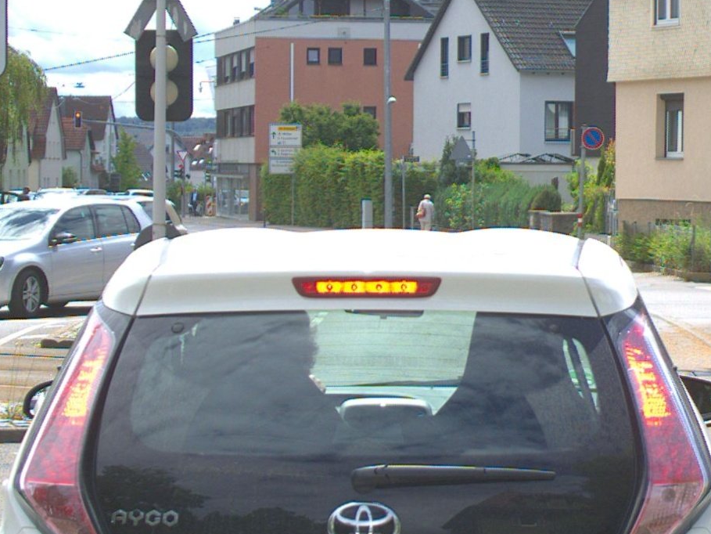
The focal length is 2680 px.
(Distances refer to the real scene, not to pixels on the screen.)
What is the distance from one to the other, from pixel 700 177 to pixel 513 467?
5116cm

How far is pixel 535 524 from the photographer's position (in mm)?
5003

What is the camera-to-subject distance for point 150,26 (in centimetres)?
2985

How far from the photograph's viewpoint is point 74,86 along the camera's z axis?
2898 inches

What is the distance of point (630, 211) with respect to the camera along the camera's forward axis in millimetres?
62165

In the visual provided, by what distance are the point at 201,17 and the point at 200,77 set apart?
0.69 m

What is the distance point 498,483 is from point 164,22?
25.2m

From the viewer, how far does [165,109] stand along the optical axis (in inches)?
1189

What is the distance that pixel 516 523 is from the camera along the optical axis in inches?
198

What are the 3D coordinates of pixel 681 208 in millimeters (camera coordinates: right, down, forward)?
(6933, -1229, 56704)

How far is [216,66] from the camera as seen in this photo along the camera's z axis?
30.2m

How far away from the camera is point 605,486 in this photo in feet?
17.1

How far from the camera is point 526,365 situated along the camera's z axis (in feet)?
17.1

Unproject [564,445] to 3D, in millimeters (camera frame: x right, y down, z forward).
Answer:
(403, 341, 5167)

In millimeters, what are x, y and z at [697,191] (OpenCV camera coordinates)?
(7165, -1565, 55988)
